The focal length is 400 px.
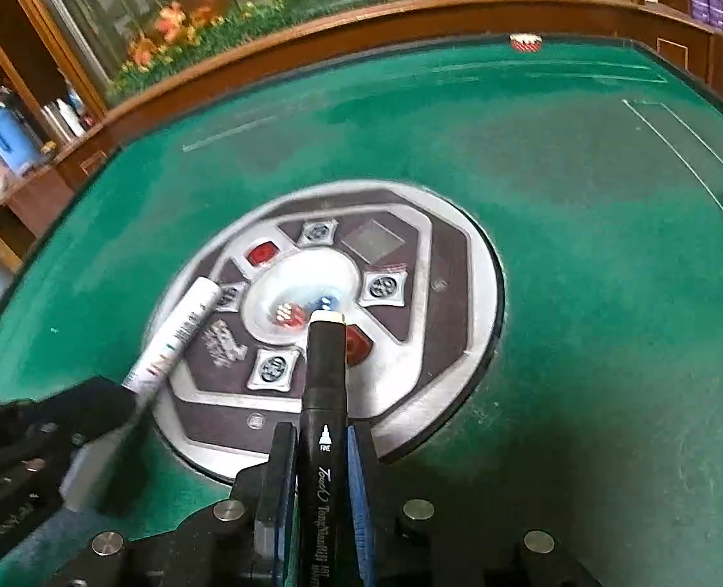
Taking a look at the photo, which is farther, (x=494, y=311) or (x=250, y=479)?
(x=494, y=311)

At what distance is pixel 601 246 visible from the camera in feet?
0.557

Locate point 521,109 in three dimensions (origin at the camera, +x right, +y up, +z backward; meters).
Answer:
(0.130, 0.149, -0.276)

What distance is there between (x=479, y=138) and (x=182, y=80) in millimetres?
1109

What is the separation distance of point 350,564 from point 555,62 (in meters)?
0.466

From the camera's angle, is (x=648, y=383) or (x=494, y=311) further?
(x=494, y=311)

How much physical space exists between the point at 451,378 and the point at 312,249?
108mm

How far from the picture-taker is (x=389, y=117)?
1.015 ft

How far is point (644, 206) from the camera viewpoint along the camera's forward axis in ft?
0.592

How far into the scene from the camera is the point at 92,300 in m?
0.256

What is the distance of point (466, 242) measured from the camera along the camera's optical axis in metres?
0.190

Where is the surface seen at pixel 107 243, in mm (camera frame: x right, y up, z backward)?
(-230, 53, -311)

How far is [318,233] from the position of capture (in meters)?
0.224

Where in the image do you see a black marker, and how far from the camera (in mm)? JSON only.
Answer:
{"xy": [318, 500], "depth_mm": 90}

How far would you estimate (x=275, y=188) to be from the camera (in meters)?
0.276

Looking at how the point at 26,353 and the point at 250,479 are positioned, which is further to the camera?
the point at 26,353

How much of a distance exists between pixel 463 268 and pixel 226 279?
0.426 feet

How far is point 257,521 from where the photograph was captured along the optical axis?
64mm
